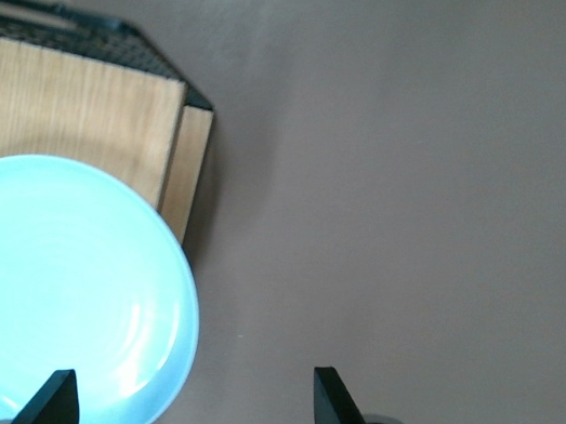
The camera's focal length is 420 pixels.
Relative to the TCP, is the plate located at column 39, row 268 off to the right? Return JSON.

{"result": false}

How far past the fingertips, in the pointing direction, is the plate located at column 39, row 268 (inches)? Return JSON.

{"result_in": 3.7}

